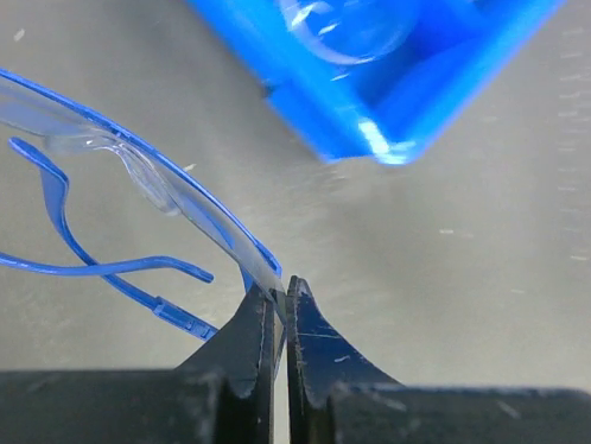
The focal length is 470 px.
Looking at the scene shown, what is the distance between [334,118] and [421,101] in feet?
0.17

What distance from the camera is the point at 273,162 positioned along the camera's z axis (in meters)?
0.27

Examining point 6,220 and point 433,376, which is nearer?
point 6,220

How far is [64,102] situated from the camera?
0.23m

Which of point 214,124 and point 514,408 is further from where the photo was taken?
point 214,124

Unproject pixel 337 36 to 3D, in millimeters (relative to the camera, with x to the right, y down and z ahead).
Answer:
(19, -84, 211)

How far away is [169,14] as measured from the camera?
0.805ft

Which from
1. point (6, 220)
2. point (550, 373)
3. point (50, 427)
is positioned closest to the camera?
point (50, 427)

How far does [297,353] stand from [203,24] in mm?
216

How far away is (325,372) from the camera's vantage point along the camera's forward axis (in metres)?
0.08

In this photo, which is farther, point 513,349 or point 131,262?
point 513,349

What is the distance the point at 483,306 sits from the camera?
317 millimetres

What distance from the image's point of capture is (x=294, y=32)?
18.2cm

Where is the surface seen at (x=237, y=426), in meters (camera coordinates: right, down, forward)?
(-0.006, 0.020, 0.044)

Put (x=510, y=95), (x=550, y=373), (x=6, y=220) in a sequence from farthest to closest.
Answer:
(x=550, y=373)
(x=510, y=95)
(x=6, y=220)

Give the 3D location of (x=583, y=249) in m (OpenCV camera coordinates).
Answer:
(0.205, 0.020, 0.335)

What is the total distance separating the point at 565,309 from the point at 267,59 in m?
0.28

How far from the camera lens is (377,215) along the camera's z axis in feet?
0.95

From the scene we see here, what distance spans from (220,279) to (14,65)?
0.503ft

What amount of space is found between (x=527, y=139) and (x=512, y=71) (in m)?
0.04

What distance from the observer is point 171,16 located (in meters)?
0.25

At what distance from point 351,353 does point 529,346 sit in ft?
0.97

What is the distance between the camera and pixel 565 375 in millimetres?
342
